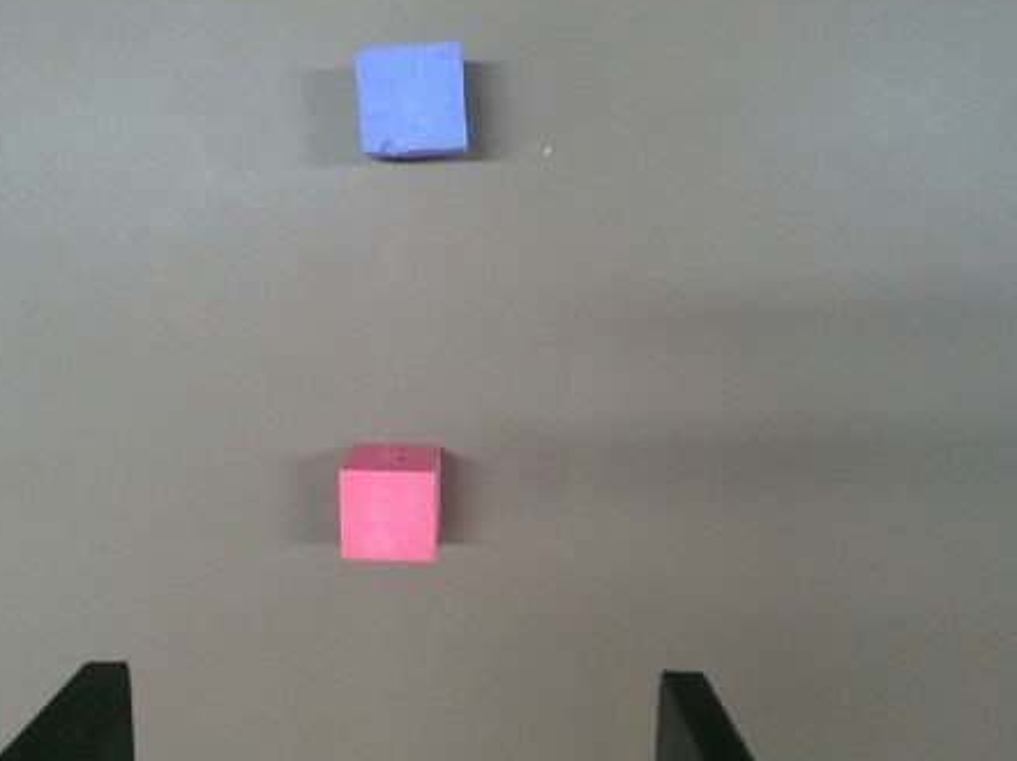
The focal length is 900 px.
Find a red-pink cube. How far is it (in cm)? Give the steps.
Pixel: (390, 478)
Opposite edges: (390, 446), (390, 559)
Span in the image = 559 - 446 = 113 px
Real span ≈ 7.4 cm
Distance from the camera = focal length · real span / span in the image = 900 · 7.4 / 113 = 58.9 cm
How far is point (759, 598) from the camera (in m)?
0.624
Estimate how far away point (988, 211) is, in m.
0.569
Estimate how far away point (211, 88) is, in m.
0.568
